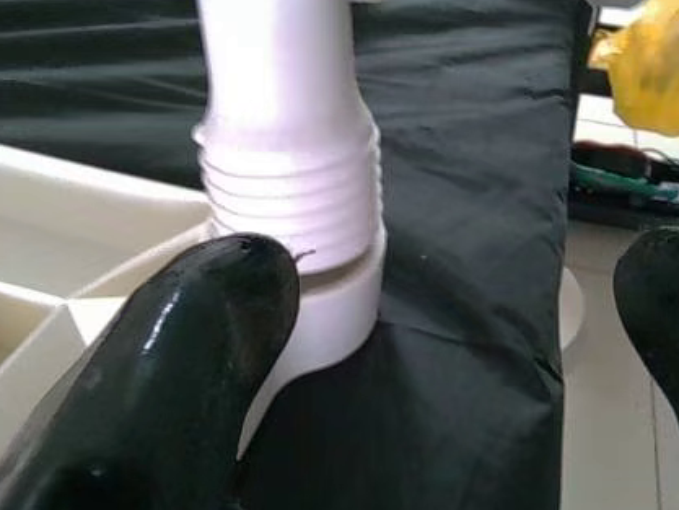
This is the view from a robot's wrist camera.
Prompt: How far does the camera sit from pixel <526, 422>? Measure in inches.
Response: Looks like 6.9 inches.

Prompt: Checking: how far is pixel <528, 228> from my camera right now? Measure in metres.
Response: About 0.232 metres.

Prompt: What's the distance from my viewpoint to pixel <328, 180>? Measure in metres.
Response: It's 0.160 metres away.

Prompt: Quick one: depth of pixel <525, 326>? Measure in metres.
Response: Looks like 0.199 metres.

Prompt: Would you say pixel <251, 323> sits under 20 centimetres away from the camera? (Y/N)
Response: Y

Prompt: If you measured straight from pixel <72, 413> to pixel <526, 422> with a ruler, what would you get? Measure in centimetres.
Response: Somewhere around 13.8 centimetres.

